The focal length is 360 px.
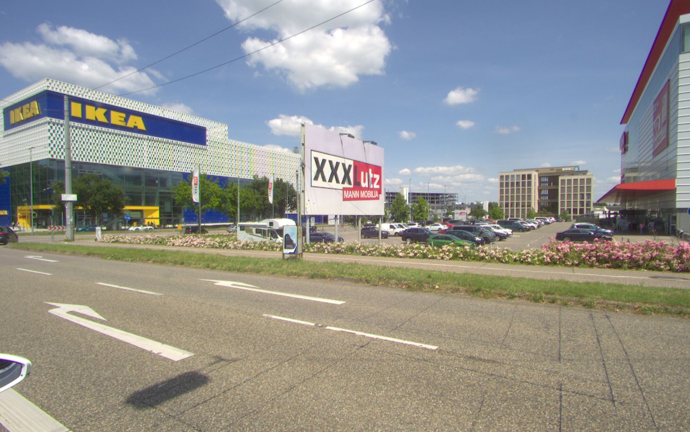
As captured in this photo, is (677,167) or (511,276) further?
(677,167)

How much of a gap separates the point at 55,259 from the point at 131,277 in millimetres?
7895

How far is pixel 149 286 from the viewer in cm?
855

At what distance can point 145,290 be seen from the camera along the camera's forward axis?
8.14 meters

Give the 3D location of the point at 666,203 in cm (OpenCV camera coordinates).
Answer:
(4250, -159, 4700)

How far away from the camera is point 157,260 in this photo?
14020 millimetres

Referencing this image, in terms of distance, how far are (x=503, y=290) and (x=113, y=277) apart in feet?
33.4

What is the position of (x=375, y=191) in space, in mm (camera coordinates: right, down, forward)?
(1961, -1462, 22631)

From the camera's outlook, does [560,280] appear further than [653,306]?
Yes

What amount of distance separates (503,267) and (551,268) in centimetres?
142

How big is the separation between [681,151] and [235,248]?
50.6 metres

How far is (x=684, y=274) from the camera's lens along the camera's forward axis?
932 centimetres

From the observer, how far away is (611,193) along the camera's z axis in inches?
2178

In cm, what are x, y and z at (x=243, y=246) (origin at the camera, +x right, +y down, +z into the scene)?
(-550, 160, 1934)

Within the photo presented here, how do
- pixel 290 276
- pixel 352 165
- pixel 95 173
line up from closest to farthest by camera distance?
pixel 290 276, pixel 352 165, pixel 95 173

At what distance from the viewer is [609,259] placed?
10.5 metres

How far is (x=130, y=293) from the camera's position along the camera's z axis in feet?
25.2

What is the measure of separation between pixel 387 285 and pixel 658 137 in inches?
2496

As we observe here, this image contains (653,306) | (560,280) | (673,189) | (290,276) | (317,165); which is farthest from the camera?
(673,189)

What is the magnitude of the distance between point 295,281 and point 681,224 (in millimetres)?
51509

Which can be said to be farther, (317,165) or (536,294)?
(317,165)

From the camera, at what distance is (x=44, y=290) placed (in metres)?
8.03

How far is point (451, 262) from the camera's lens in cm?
1214
